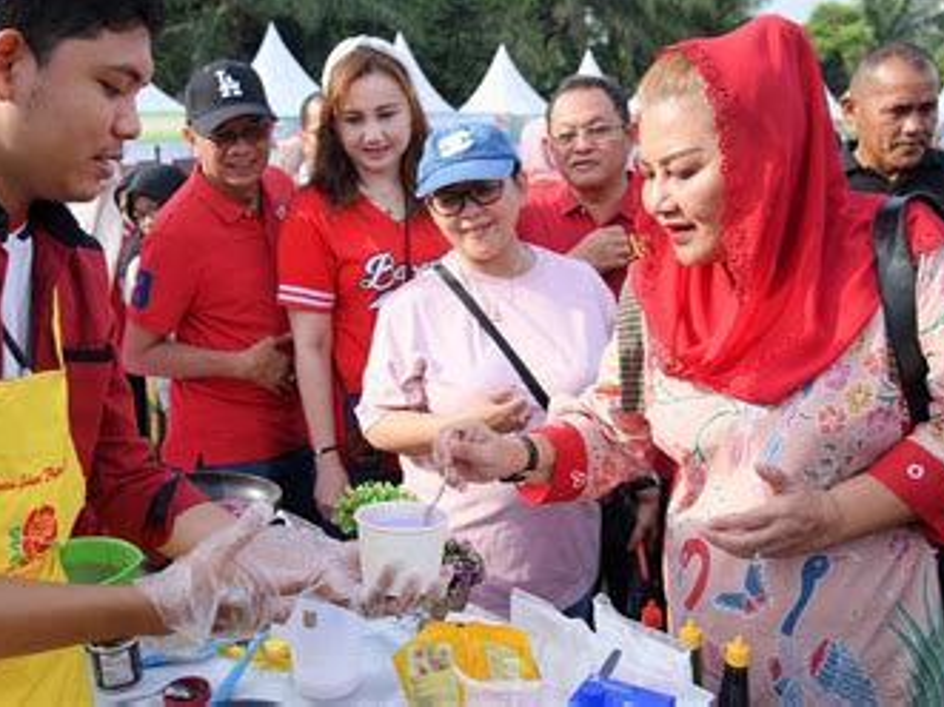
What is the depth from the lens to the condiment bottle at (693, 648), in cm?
174.3
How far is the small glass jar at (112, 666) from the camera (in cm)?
189.6
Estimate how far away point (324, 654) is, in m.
1.836
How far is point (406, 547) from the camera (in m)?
1.607
